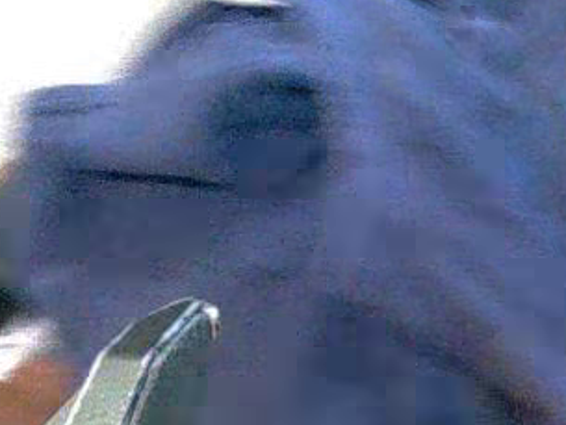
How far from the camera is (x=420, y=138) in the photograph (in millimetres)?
221

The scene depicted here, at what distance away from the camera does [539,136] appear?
0.245m

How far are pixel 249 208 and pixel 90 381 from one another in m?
0.147

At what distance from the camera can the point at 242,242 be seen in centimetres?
23.2

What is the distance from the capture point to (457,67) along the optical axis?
25.7 centimetres

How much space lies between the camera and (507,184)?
223mm

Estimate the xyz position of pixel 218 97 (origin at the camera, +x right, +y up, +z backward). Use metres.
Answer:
(-0.018, 0.034, -0.230)

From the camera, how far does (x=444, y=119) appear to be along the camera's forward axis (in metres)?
0.227

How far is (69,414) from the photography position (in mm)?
84

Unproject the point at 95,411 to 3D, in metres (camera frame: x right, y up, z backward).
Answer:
(-0.019, -0.021, -0.083)

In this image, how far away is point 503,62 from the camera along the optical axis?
27.9 cm

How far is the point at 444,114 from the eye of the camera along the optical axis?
22.9cm

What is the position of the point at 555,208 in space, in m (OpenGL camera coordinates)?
(0.085, 0.001, -0.229)
